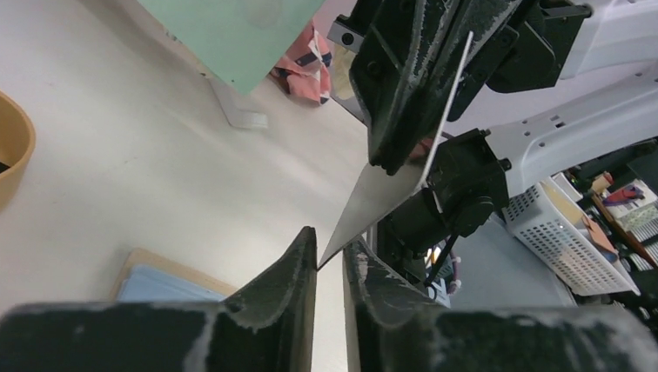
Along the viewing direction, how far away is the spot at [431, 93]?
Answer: About 12.1 cm
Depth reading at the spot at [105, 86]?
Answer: About 30.7 cm
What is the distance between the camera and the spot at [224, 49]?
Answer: About 29.7 cm
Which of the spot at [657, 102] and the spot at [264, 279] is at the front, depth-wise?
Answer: The spot at [264, 279]
